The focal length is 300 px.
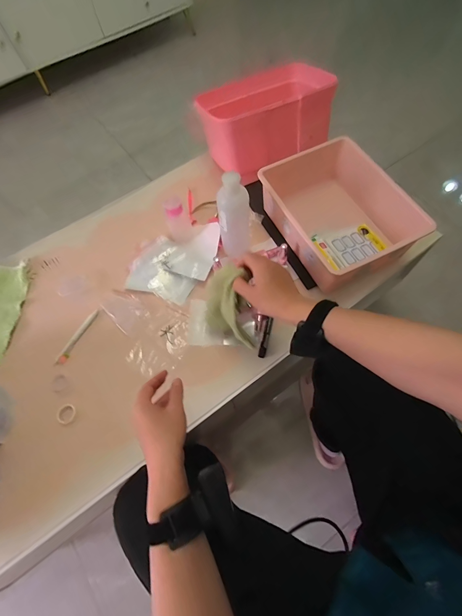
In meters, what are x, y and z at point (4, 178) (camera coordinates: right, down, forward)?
(-1.185, -0.680, 1.545)

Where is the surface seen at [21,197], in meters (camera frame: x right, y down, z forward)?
(-1.056, -0.556, 1.487)

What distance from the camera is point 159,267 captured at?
2.242 ft

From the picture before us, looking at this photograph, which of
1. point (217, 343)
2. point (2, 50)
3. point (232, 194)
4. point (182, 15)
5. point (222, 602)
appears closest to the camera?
point (222, 602)

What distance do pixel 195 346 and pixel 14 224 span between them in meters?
1.36

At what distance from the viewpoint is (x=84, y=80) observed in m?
1.73

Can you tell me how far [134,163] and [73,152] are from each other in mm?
361

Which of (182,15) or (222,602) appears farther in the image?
(182,15)

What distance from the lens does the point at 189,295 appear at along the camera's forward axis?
0.67 m

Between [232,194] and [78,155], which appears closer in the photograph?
[232,194]

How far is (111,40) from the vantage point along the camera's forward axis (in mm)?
1677

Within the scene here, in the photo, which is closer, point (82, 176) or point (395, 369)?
point (395, 369)

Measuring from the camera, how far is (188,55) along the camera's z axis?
1.95m

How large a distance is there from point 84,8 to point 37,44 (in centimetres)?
30.6

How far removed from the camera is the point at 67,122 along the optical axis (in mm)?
1640

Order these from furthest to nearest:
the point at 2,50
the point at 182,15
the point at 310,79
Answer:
the point at 182,15 > the point at 2,50 > the point at 310,79

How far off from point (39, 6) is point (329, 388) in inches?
83.50

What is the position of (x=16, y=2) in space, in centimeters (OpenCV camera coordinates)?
(-98.8, -141.1, 136.4)

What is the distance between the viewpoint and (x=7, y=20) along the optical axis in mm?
1389

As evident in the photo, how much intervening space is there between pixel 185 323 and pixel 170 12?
2254 millimetres

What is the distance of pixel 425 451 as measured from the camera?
0.41 meters

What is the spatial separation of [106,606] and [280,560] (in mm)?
606

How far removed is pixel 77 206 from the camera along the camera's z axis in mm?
1393
